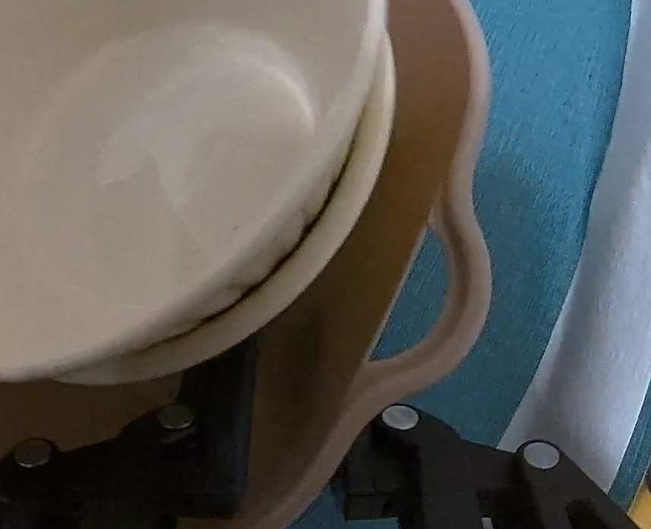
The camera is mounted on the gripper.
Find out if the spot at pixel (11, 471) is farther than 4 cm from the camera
Yes
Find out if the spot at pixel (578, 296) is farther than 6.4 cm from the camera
Yes
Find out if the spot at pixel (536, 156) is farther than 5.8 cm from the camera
Yes
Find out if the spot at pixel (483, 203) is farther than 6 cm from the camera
Yes
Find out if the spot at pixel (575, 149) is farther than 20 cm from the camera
No
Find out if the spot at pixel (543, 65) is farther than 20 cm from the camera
No
